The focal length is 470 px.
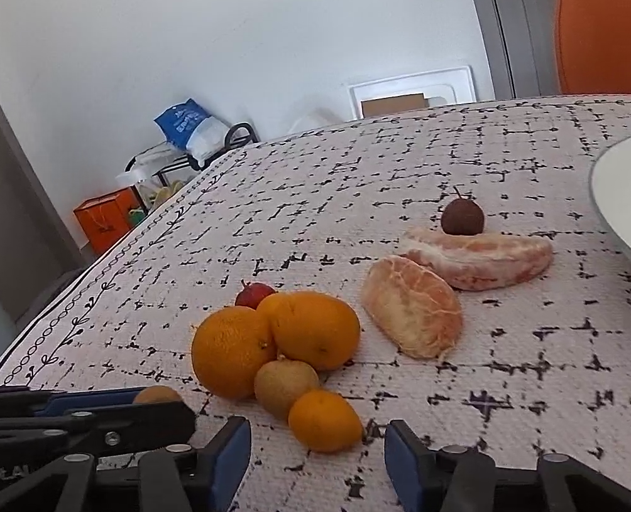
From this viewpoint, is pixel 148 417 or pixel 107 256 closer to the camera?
pixel 148 417

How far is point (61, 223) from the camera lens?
254.8 centimetres

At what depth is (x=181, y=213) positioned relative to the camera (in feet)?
1.54

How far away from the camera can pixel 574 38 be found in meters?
0.55

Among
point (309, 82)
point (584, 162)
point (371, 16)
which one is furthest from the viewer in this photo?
point (309, 82)

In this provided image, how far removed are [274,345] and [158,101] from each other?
2130mm

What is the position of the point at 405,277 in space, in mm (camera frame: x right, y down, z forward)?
(44, 10, 225)

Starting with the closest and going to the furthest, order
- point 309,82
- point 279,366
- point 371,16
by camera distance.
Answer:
point 279,366, point 371,16, point 309,82

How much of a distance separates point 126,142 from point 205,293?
87.14 inches

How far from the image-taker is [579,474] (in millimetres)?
71

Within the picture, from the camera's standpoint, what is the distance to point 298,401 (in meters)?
0.18

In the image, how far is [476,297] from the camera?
0.730 ft

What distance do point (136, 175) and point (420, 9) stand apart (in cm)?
144.6

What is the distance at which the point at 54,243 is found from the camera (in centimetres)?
253.8

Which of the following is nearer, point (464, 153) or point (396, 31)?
point (464, 153)

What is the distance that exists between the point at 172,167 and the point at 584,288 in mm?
2070

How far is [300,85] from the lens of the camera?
5.950 ft

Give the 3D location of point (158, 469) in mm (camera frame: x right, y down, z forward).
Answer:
(-31, 41, 80)

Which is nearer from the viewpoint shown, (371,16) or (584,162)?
(584,162)

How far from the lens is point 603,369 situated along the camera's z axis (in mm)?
159

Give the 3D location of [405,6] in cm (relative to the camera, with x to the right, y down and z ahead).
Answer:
(31.4, -90.6, 149.7)

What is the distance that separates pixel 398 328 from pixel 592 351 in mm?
89

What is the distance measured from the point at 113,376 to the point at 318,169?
26.6cm
